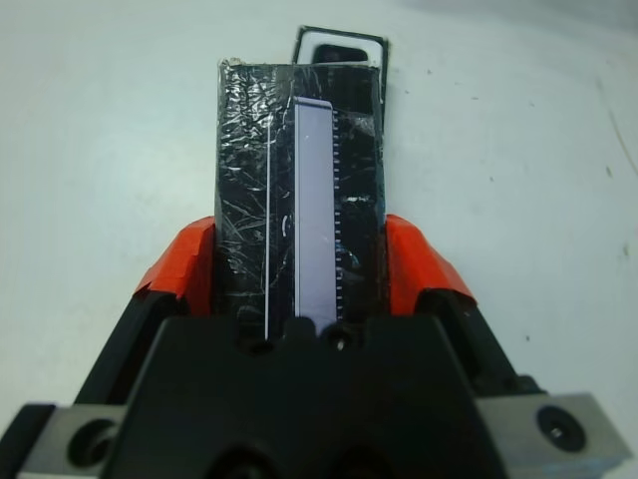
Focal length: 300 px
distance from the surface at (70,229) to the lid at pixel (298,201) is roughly 11.6 cm
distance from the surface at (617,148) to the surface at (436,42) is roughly 13.2 cm
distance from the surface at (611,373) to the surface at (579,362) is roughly 1.7 cm
